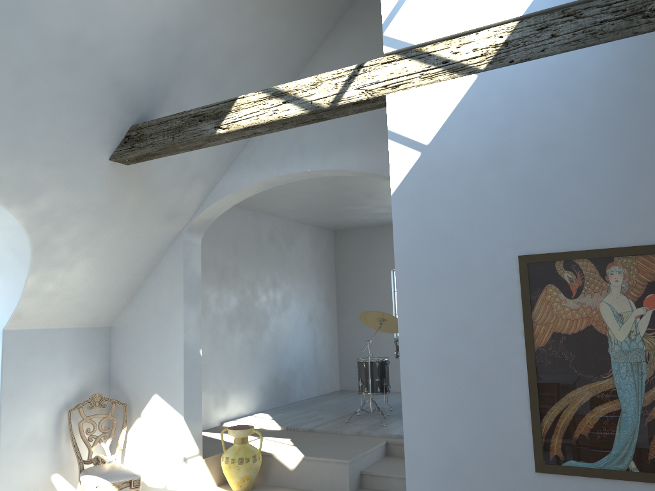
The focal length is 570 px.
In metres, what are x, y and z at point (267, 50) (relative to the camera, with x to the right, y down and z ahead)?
(-0.50, -1.62, 4.70)

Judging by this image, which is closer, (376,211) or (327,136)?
(327,136)

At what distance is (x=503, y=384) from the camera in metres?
2.84

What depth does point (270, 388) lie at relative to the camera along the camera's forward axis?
8.46 meters

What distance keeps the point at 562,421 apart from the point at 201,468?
13.0 feet

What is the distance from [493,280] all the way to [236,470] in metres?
3.65

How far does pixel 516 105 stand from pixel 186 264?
147 inches

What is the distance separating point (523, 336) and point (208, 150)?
3.33 m

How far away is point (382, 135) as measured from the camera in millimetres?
4706

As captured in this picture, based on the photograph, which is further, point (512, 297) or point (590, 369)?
point (512, 297)

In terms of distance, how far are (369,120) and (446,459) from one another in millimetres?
2853

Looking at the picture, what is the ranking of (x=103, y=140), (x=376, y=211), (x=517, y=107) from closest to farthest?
(x=517, y=107) → (x=103, y=140) → (x=376, y=211)

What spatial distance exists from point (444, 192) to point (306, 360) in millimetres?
6809

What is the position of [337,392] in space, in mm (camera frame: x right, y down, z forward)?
(174, 2592, 9972)

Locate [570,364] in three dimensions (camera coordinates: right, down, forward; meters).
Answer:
(1.15, 0.56, 2.70)

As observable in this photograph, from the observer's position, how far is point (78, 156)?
13.9 feet

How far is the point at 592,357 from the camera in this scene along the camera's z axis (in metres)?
2.66

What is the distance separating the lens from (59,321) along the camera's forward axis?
543 cm

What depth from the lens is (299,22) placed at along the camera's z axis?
4.72 metres

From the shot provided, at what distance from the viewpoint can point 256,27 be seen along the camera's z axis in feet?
14.6

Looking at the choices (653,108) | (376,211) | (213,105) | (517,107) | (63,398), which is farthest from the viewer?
(376,211)

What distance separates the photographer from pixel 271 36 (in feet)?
15.2

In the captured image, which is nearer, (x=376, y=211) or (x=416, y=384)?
(x=416, y=384)
